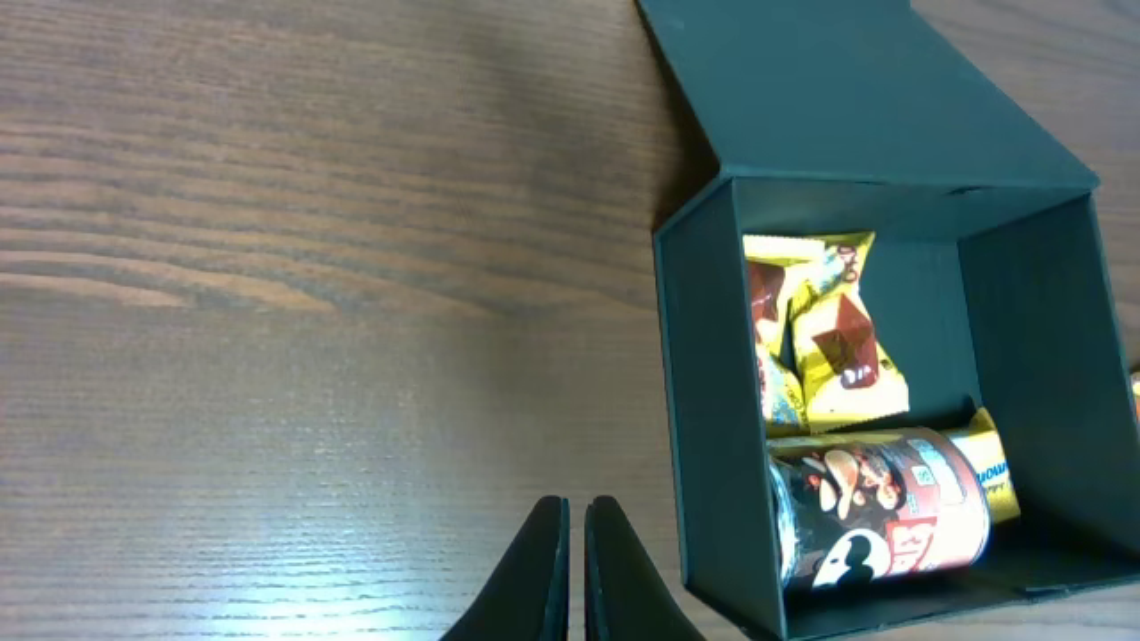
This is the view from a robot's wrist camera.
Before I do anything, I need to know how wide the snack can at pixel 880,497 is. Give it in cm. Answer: 6.0
